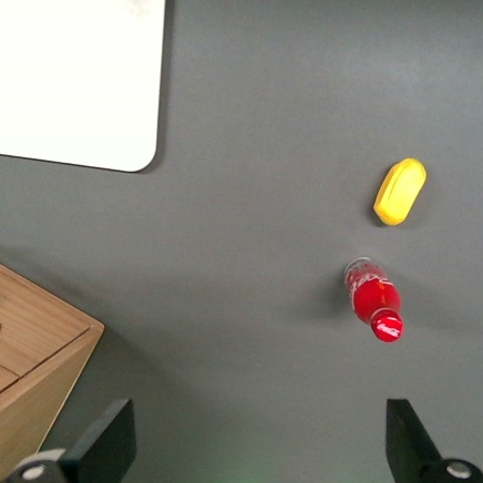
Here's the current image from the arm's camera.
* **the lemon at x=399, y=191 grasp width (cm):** 4.6
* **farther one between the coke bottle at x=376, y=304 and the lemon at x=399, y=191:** lemon
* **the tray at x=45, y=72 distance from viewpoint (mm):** 525
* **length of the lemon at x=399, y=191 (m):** 0.084
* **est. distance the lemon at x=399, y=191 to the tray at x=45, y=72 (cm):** 45.8
